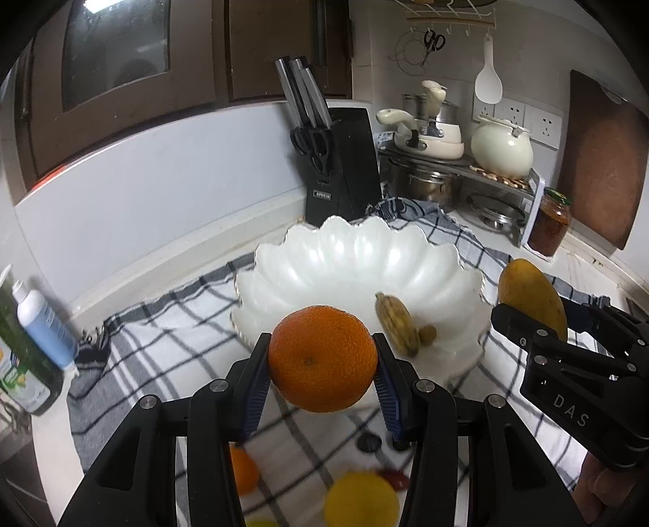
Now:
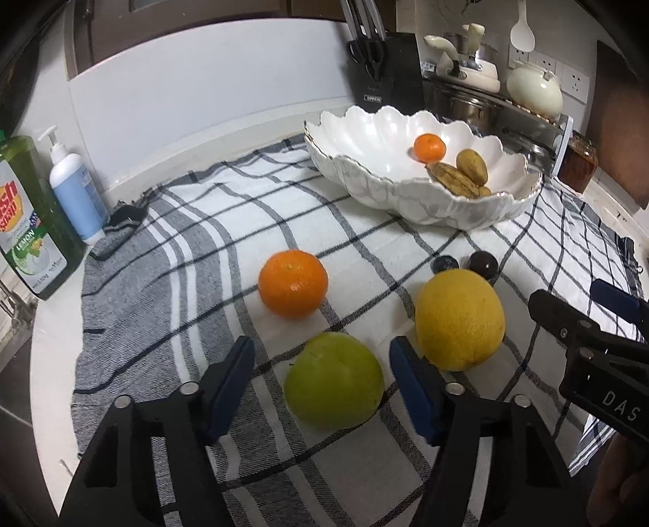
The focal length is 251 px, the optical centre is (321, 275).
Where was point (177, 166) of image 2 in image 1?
[130, 293]
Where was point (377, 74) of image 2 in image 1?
[325, 167]
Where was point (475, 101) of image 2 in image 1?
[435, 176]
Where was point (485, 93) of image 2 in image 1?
[447, 164]
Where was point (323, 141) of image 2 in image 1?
[260, 287]
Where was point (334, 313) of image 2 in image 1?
[268, 489]
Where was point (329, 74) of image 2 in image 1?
[276, 168]
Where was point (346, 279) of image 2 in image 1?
[278, 459]
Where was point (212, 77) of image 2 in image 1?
[150, 196]
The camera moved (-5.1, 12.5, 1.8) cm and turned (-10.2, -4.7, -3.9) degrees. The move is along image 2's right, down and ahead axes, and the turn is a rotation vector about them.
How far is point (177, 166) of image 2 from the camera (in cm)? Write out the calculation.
Match in image 1: (130, 293)
Lens distortion: too large to triangulate
Depth ≈ 32.1 cm
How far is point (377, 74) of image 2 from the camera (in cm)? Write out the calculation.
Match in image 1: (325, 167)
Lens distortion: too large to triangulate
Depth ≈ 34.9 cm
